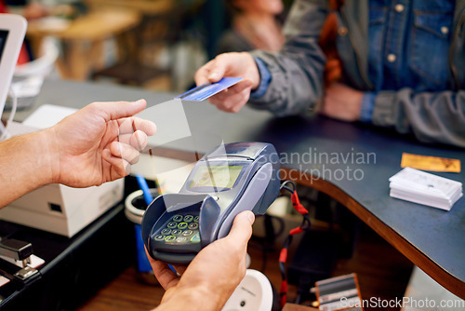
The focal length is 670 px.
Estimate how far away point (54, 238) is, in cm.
90.2
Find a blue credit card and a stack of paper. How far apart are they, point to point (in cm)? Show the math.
Blue credit card: pixel (208, 89), depth ~ 80.3 cm
Stack of paper: pixel (425, 188), depth ~ 82.8 cm
Offset across the image ~ 29.3 cm
Depth offset = 82.8 - 80.3 = 2.5 cm
Straight-line distance = sqrt(offset across the image**2 + depth offset**2) = sqrt(29.3**2 + 2.5**2) = 29.4 cm
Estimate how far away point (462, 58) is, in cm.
99.8
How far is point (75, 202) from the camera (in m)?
0.90
